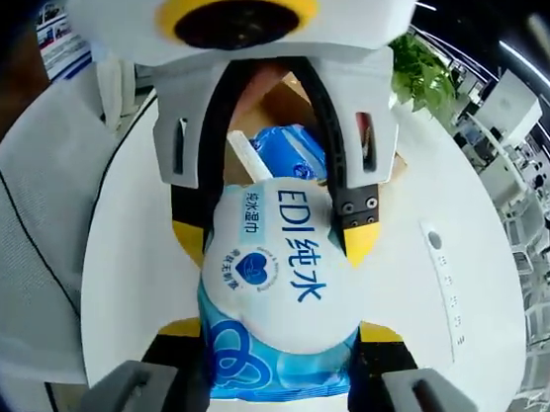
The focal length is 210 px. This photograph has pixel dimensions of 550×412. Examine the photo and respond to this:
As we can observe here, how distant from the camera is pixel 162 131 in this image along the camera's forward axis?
8.3cm

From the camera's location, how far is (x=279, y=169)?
265mm

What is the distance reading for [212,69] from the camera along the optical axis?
66 mm

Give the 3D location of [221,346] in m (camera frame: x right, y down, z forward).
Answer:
(-0.023, 0.058, 0.070)

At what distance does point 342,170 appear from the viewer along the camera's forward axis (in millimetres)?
84

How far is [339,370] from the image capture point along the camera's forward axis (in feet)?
0.222

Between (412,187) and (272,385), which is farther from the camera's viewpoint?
(412,187)

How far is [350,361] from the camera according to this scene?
0.228ft

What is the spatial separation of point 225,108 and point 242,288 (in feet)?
0.261

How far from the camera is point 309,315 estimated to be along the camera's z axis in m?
0.076

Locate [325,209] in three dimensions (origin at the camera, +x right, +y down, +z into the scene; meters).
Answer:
(0.030, 0.002, 0.119)

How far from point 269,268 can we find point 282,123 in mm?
355

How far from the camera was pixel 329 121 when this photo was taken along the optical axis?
7.6cm

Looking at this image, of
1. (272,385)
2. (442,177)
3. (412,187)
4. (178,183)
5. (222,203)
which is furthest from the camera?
(442,177)

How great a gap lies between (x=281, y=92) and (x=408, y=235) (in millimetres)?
350

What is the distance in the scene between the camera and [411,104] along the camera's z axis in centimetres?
73.3

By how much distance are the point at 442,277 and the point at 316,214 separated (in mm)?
345

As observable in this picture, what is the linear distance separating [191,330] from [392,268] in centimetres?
29.0

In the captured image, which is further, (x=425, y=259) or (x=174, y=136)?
(x=425, y=259)

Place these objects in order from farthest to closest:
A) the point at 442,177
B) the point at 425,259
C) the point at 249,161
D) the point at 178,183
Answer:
the point at 442,177
the point at 425,259
the point at 249,161
the point at 178,183

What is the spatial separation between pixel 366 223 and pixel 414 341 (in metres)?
0.269

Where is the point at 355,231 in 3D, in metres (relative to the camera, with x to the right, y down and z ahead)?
(0.041, 0.013, 0.099)
